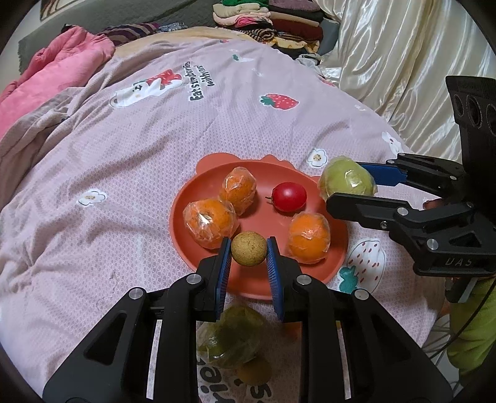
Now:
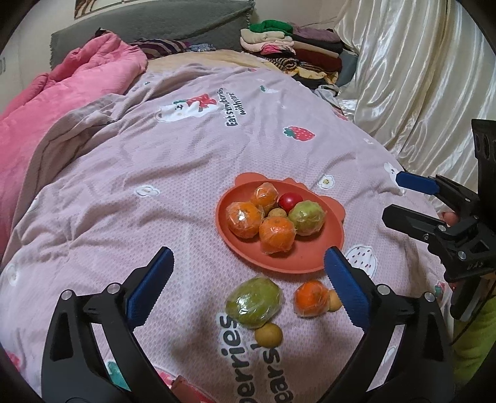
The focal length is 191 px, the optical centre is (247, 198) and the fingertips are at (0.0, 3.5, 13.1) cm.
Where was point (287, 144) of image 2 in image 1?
[265, 114]
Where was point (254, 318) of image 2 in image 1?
[230, 362]
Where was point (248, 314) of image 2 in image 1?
[223, 359]
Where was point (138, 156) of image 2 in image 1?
[88, 154]
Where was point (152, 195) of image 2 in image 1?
[95, 203]
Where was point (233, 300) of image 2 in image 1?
[201, 343]
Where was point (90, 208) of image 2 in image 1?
[37, 229]
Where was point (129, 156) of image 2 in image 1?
[78, 156]
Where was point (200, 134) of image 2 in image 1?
[156, 115]
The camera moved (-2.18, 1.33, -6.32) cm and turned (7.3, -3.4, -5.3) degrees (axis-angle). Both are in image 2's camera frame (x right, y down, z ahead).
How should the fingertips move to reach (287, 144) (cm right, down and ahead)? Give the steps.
In image 1: (265, 114)
Lens distortion: small
Corrected for the turn = (265, 114) rotated by (-7.3, 3.4, 5.3) degrees = (282, 143)
Disparity in x = 282 - 287 = -5 px, too small to triangulate
Depth ≈ 34.6 cm
Right of the camera ≈ 7.6 cm
Down from the camera ≈ -10.2 cm
From the fingertips = (right, down, depth) - fingertips = (7.6, -10.2, 34.6) - (0.0, 3.5, 13.1) = (7.6, -13.7, 21.5) cm
Between the fingers? no
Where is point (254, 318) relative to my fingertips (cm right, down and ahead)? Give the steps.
In image 1: (230, 362)
Lens distortion: too large to triangulate
Depth ≈ 13.8 cm
Right of the camera ≈ 0.6 cm
Down from the camera ≈ 10.2 cm
From the fingertips = (right, down, depth) - fingertips = (0.6, 10.2, 13.8) - (0.0, 3.5, 13.1) = (0.6, 6.7, 0.7) cm
Between the fingers? no
